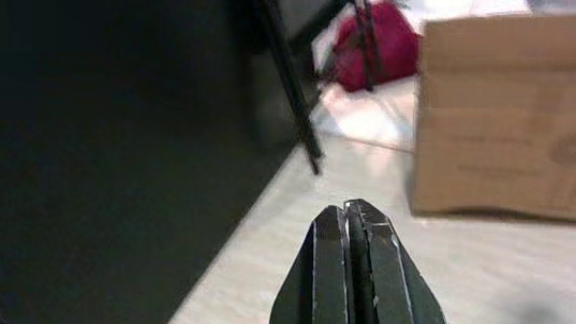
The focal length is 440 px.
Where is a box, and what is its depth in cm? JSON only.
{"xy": [525, 118], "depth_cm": 77.5}
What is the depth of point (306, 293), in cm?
7.6
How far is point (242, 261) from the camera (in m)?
1.00
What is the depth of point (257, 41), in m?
0.93
